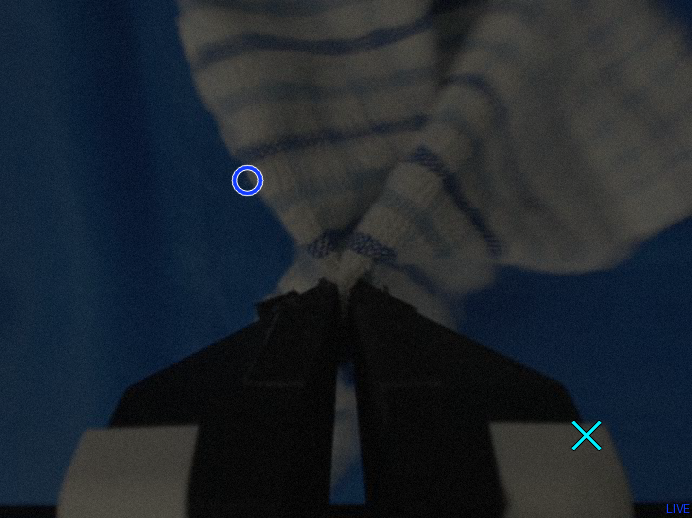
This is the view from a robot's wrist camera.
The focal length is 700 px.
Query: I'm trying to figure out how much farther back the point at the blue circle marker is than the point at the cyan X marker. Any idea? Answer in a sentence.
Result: Relative to the camera, the point at the blue circle marker is deeper than the point at the cyan X marker by 155 mm.
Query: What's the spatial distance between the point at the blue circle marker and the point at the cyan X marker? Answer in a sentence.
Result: Measured in 3D, the distance from the point at the blue circle marker to the point at the cyan X marker is 173 mm.
